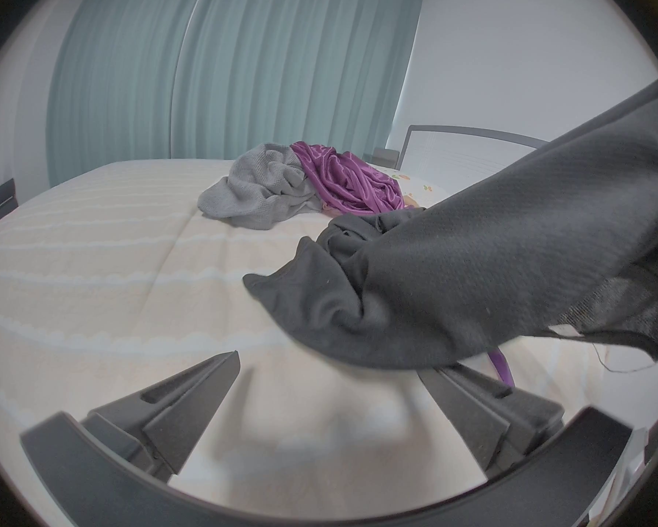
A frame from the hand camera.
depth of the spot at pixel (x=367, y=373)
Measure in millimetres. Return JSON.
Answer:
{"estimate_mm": 122}
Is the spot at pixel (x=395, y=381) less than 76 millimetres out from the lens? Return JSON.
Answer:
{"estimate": false}
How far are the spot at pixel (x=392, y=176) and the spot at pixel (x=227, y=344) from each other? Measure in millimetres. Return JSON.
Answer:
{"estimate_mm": 796}
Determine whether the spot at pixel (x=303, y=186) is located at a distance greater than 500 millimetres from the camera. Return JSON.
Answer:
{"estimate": false}
